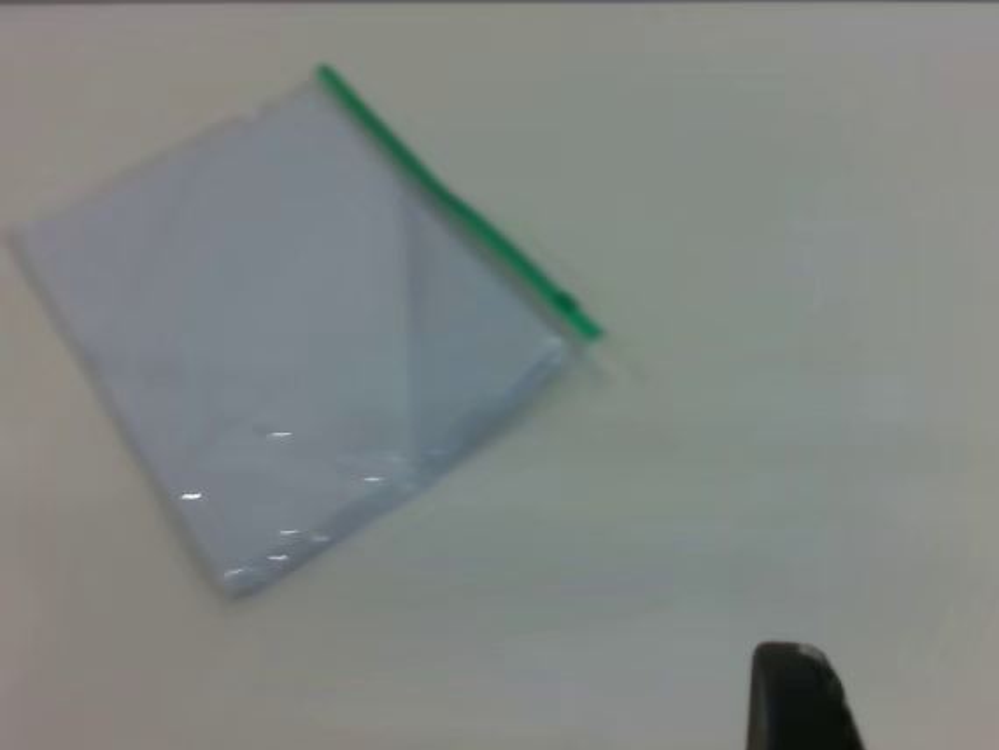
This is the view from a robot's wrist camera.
Query: Exceeds 0.15 m in width: the bag? True or false?
Result: true
Query: What distance is the bag from the camera at? Report lengths in meters.
Result: 0.60
